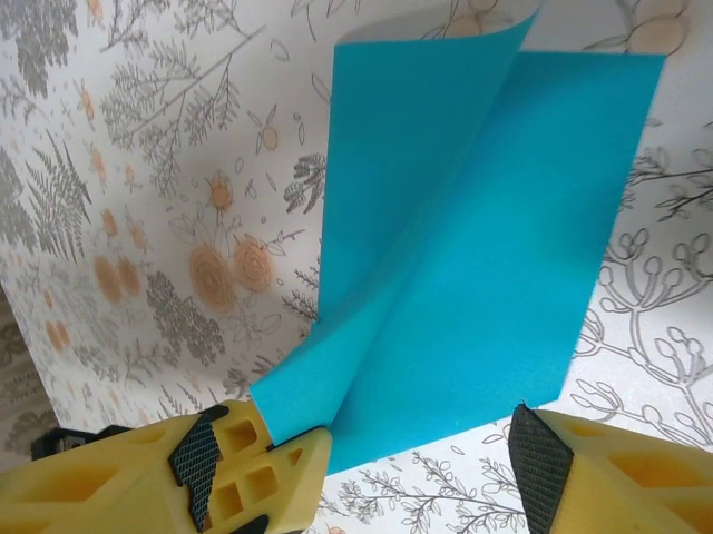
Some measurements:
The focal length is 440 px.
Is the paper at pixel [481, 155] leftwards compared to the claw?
No

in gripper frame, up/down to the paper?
Up 4.8 cm

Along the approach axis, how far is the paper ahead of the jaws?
Around 5.7 cm

